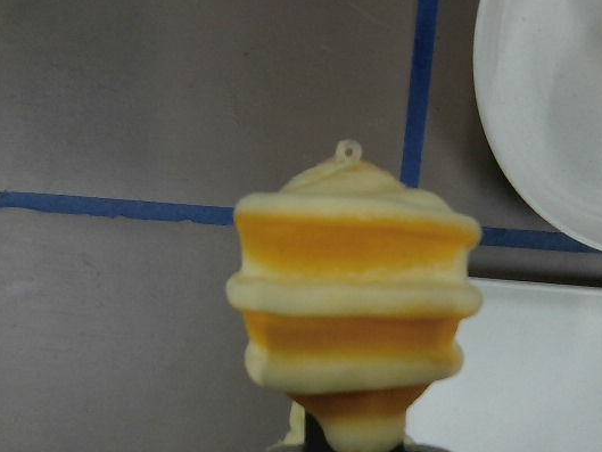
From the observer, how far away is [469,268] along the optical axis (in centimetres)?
28.7

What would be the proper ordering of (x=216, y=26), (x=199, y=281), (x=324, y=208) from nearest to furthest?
(x=324, y=208) < (x=216, y=26) < (x=199, y=281)

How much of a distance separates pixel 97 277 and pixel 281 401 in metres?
0.13

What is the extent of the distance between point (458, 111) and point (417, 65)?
3.1cm

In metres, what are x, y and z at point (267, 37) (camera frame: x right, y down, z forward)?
(-0.016, -0.093, 0.262)

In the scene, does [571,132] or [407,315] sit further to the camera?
[571,132]

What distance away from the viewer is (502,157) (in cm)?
24.6

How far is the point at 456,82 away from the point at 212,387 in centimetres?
21.5

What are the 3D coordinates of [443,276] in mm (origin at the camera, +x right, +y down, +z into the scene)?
(35, 12, 129)

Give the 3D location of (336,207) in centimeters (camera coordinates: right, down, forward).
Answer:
(0.8, -0.4, 12.1)

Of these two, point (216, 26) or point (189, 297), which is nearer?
point (216, 26)

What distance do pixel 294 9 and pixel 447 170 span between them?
11.1 cm

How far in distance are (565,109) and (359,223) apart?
0.19 meters

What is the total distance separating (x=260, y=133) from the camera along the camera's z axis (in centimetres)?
27.3

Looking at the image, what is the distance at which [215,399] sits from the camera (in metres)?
0.31

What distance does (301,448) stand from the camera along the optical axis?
0.415ft

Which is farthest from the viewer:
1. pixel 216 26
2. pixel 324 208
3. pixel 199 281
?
pixel 199 281

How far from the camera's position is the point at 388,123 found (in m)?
0.27

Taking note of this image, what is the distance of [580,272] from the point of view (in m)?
0.29

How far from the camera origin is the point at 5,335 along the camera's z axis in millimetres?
304

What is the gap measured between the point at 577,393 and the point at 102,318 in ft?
0.90

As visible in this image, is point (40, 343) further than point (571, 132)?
Yes

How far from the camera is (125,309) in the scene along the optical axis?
0.30 m
